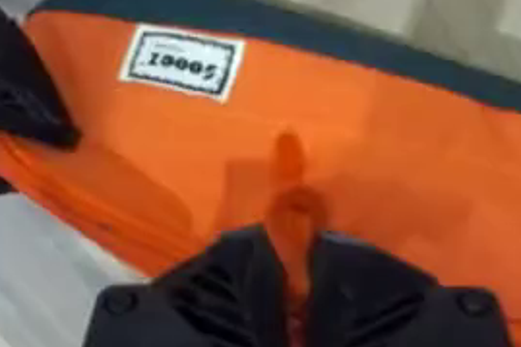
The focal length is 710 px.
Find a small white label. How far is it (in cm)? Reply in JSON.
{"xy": [177, 61], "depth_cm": 22.3}
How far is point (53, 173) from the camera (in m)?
0.20
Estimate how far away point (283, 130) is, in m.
0.22
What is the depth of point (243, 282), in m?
0.15
